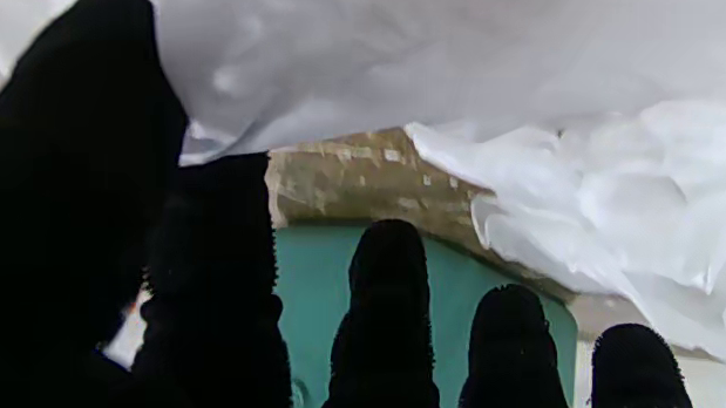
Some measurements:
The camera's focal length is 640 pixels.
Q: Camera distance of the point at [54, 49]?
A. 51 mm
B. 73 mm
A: B. 73 mm
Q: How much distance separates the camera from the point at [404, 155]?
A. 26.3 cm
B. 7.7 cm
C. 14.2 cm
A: A. 26.3 cm
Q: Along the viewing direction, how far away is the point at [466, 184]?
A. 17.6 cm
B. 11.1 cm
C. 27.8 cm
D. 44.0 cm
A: C. 27.8 cm
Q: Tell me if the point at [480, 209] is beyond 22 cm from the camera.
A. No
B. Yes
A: B. Yes
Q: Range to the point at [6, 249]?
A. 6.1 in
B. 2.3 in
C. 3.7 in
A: B. 2.3 in
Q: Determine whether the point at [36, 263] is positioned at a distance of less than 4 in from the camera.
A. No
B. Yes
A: B. Yes
